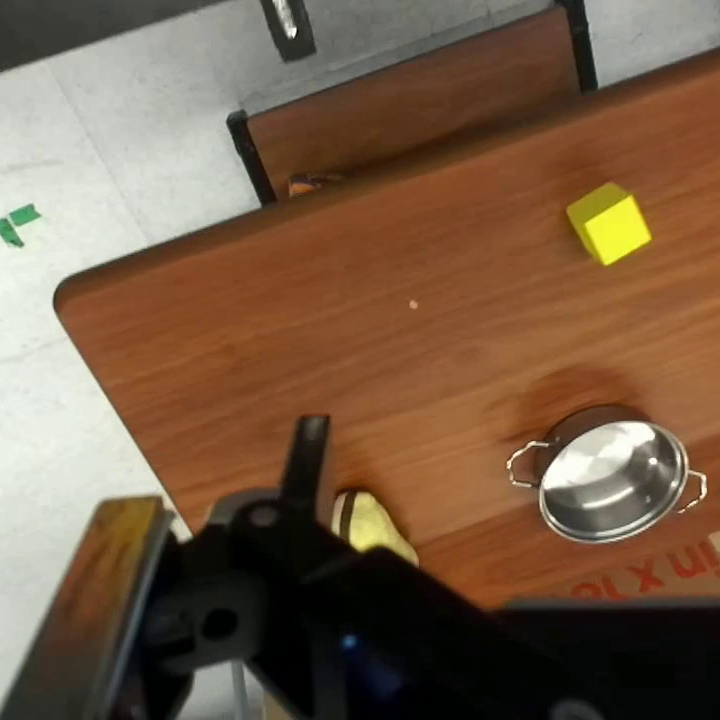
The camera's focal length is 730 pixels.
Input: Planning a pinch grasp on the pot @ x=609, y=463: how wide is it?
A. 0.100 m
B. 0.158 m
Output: A
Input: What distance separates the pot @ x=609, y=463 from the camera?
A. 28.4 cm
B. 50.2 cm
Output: B
